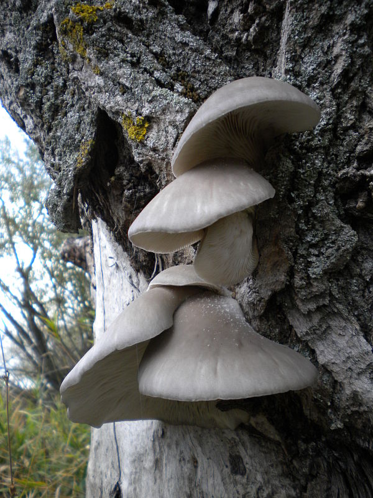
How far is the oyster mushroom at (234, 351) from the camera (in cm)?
25.7
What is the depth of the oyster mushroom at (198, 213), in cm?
25.9
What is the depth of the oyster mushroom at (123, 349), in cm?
31.2
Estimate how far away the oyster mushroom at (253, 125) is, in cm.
26.1
